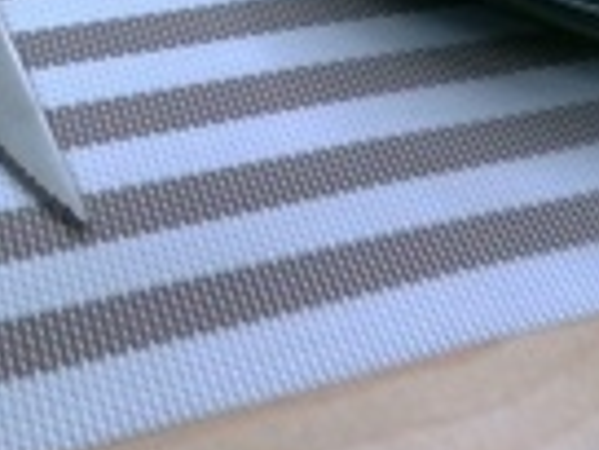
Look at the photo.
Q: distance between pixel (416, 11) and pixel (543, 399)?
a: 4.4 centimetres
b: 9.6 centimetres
b

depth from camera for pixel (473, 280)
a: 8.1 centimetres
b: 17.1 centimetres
b

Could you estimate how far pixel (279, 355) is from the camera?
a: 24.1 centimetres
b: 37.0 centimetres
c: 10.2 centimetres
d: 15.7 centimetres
d

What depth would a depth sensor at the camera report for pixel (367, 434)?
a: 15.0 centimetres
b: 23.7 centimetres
a

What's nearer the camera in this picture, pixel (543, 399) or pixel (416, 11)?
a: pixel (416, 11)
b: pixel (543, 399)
b

